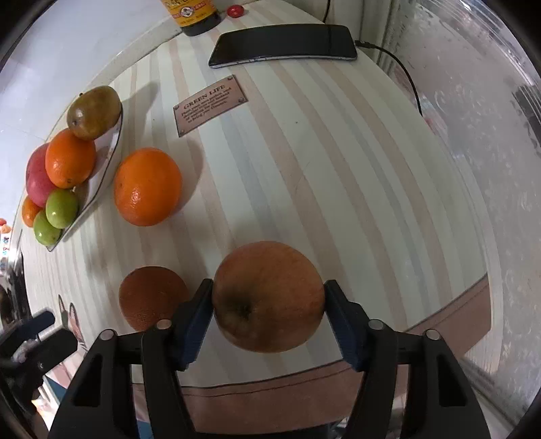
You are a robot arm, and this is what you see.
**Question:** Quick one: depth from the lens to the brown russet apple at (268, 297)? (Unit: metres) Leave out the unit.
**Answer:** 0.09

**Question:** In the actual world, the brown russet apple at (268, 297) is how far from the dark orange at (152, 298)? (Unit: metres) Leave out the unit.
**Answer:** 0.08

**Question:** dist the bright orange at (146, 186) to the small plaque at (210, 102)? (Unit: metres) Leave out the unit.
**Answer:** 0.11

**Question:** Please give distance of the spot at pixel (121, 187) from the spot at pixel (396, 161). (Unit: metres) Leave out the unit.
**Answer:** 0.21

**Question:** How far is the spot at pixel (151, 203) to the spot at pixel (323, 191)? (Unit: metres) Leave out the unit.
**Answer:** 0.12

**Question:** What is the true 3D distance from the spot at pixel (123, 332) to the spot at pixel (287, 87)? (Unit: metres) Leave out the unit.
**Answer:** 0.30

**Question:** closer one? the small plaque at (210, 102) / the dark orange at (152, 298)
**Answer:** dark orange

